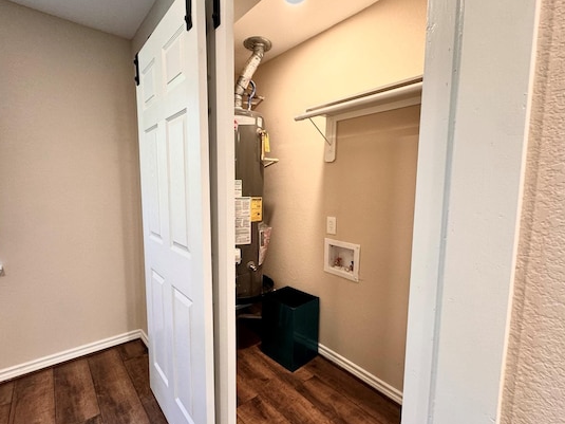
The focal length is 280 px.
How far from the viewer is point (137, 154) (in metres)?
2.10

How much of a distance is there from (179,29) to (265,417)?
6.34 ft

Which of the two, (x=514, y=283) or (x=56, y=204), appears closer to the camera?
(x=514, y=283)

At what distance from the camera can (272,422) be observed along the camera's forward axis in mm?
1518

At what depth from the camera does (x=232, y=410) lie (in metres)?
1.12

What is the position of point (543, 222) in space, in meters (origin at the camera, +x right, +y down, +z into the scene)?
(0.35, 0.01, 0.40)

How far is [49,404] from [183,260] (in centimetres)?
137

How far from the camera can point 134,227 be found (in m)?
2.14

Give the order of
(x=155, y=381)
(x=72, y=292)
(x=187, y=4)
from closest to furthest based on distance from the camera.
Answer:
(x=187, y=4) < (x=155, y=381) < (x=72, y=292)

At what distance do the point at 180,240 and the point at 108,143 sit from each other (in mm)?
1328

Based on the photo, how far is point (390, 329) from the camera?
173cm

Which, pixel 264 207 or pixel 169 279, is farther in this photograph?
pixel 264 207

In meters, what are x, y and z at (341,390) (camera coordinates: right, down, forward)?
(0.36, 1.12, 1.78)

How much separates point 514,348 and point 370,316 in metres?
1.50

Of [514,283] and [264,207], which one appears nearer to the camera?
[514,283]

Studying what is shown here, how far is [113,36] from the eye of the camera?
1937 mm

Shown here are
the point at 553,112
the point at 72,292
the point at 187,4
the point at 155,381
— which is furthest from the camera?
the point at 72,292

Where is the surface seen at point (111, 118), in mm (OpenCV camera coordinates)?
(-1280, -691, 1968)

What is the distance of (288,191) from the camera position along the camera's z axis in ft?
7.56

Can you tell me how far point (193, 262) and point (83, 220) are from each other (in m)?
1.39

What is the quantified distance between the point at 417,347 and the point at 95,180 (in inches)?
86.6

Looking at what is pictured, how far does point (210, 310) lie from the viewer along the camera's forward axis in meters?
1.04

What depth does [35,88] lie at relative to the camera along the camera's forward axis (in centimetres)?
166
